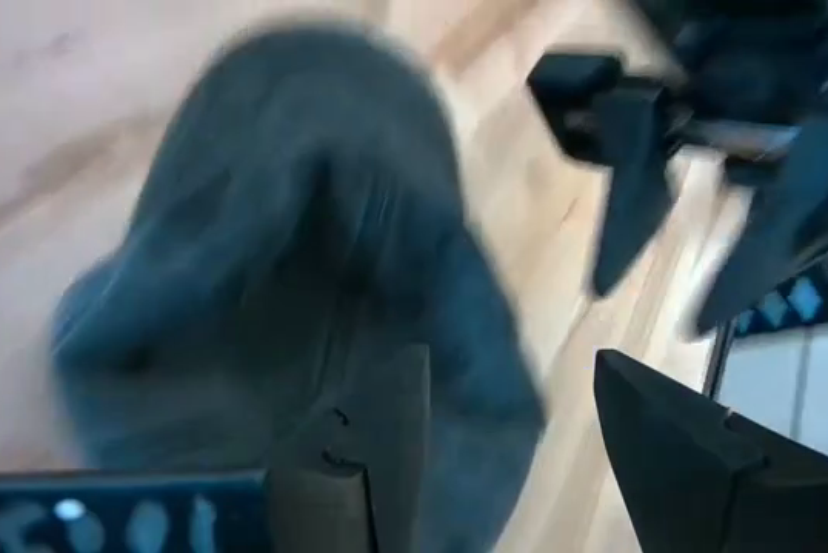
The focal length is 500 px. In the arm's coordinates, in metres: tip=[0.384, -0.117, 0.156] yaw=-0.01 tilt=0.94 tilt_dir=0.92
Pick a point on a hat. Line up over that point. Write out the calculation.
Hat: at (285, 264)
Going straight down, the gripper lands at: (269, 420)
Error right in the picture ≈ -0.004 m
Error up in the picture ≈ 0.076 m
Picture right, in the arm's axes = (cos(yaw), sin(yaw)) = (cos(-0.01), sin(-0.01)) = (1.000, -0.010)
Picture up, in the arm's axes = (-sin(yaw), cos(yaw)) = (0.010, 1.000)
Move = error right × picture right + error up × picture up = -0.004 × (1.000, -0.010) + 0.076 × (0.010, 1.000) = (-0.003, 0.076) m
Goal = tip + move = (0.384, -0.117) + (-0.003, 0.076) = (0.381, -0.041) m
Distance to move = √((-0.003)² + 0.076²) = 0.076 m
Lined up before moving (within 0.02 m)? 0.076 ≥ 0.02, so no
